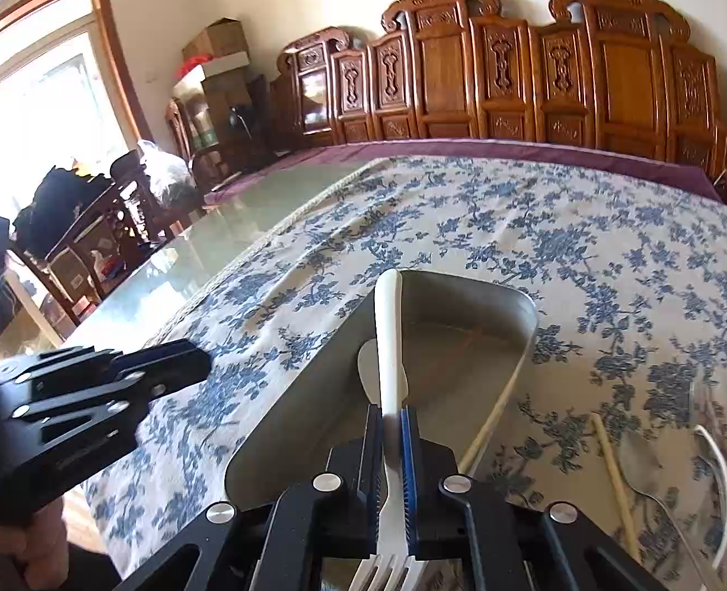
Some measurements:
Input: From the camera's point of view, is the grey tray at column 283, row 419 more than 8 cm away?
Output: Yes.
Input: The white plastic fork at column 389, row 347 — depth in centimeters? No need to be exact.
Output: About 14 cm.
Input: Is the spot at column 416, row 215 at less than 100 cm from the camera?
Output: Yes.
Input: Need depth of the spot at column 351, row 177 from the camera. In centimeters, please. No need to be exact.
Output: About 67 cm.
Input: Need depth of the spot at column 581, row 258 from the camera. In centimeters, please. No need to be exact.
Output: About 31 cm.
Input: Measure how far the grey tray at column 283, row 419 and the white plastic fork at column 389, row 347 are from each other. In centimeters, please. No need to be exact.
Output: About 10 cm.
